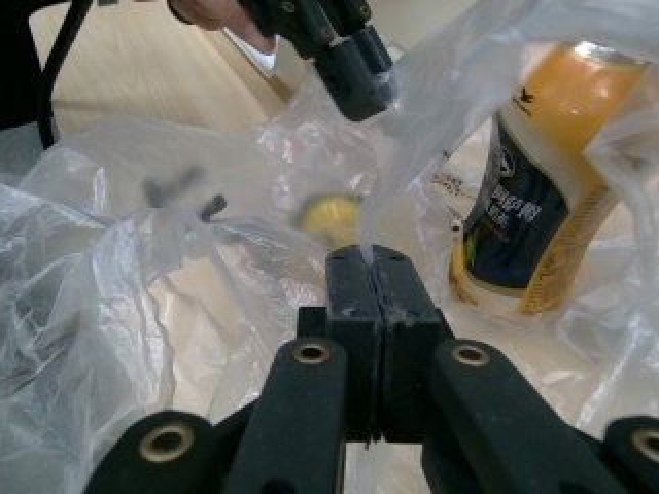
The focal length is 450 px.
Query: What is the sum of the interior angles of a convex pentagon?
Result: The interior angles of a convex pentagon sum to 540 degrees.
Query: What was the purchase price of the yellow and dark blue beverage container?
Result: The photo cannot show that.
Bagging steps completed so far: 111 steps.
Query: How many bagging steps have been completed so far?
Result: 111 steps.
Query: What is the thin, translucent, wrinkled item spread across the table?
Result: A plastic bag.
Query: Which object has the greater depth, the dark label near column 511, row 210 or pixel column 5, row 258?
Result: Pixel column 5, row 258
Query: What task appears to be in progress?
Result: Two grippers appear to be handling a clear plastic bag.
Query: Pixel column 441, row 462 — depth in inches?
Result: ~2.8 in
